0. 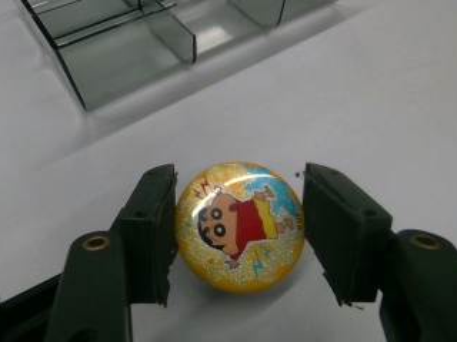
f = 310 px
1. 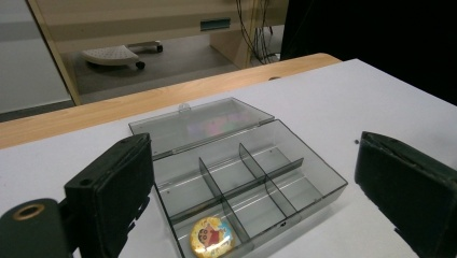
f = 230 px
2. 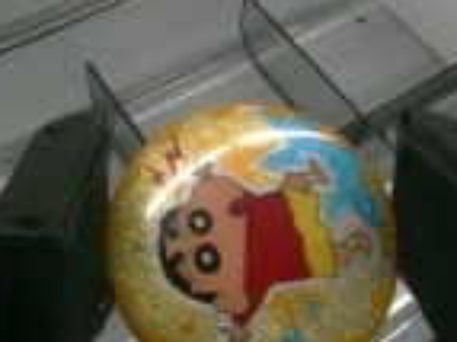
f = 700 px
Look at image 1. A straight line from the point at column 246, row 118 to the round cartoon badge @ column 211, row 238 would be 193 mm long.
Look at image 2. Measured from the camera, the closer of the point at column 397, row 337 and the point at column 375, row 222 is the point at column 375, row 222.
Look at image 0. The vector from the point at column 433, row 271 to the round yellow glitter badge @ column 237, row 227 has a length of 45 mm.
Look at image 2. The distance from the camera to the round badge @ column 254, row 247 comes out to 87 mm.
